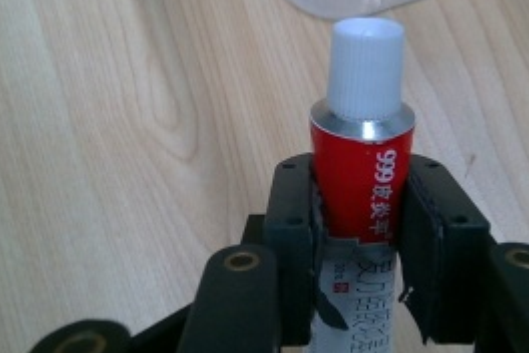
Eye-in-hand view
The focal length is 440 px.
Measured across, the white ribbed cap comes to 14 mm.
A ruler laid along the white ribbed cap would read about 19 mm.
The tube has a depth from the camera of 86 mm.
